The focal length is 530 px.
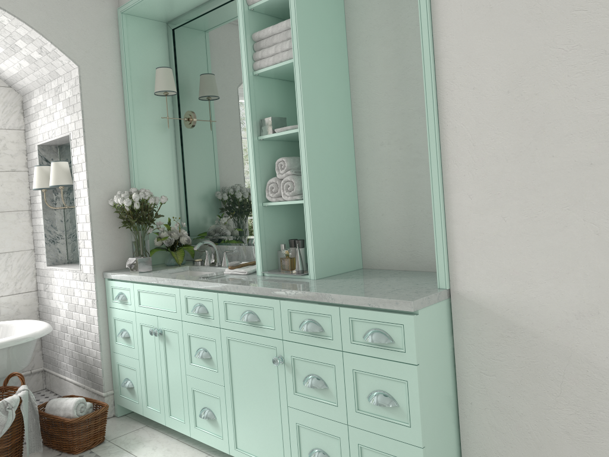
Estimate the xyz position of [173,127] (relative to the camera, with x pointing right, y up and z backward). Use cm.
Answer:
(-114, 69, -459)

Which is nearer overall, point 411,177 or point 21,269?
point 411,177

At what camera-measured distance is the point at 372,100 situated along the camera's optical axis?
3.16m

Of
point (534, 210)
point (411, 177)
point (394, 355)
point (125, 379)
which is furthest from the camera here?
point (125, 379)

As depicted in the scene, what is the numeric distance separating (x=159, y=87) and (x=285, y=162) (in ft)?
5.37

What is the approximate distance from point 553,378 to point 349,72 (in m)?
2.03

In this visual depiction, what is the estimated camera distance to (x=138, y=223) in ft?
13.3

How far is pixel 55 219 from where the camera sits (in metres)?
4.79

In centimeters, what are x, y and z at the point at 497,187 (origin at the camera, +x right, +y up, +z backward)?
(82, 8, -224)

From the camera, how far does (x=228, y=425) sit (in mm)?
3137

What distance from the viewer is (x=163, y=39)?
4555 millimetres

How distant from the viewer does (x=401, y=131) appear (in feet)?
9.96

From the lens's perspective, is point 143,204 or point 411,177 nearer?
point 411,177

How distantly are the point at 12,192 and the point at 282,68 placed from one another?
3076mm

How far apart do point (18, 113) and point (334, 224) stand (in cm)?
345

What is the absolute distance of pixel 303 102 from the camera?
296 cm

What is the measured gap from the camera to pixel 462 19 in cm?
230

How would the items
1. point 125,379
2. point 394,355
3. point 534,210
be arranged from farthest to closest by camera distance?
point 125,379
point 394,355
point 534,210

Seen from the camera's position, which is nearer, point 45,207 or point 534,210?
point 534,210

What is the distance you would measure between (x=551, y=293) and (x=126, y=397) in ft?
10.5

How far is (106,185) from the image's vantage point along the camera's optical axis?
4183 mm

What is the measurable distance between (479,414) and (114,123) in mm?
3397

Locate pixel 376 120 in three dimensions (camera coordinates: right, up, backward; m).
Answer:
(0.43, 0.51, -3.15)
